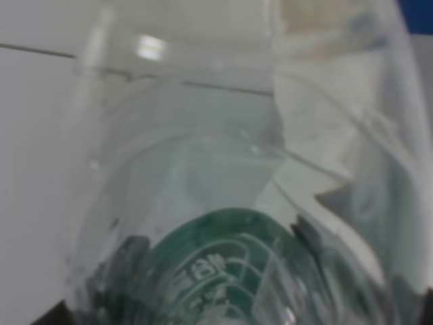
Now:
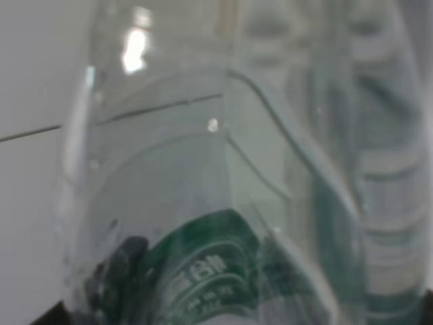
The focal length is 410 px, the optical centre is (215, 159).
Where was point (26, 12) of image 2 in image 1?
out of view
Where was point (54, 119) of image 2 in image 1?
[40, 41]
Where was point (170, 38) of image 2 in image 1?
[195, 10]
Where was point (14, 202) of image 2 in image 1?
out of view
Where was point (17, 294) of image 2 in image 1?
out of view
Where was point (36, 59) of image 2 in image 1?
out of view
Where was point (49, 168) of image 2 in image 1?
[14, 90]
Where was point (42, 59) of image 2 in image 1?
out of view
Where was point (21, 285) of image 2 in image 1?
out of view
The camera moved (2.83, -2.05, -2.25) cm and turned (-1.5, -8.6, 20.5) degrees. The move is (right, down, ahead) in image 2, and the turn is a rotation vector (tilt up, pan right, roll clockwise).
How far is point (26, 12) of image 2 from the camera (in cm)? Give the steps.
In image 1: out of view, so can't triangulate
Depth ≈ 35.1 cm
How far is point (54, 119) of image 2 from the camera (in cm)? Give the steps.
In image 1: (40, 41)
Lens distortion: small
With the camera's turn undone = (40, 41) rotated by (1.5, 8.6, -20.5) degrees = (77, 91)
Parallax in y = 91 - 119 = -28 px
Pixels from centre = 91 - 159 = -68 px
Depth = (focal length × move down - pixels from centre × move ahead) / parallax = (410 × (-2.05) - (-68) × (-2.25)) / (-28) = (-840.5 - 153) / (-28) = -993.5 / (-28) = 35.5 cm
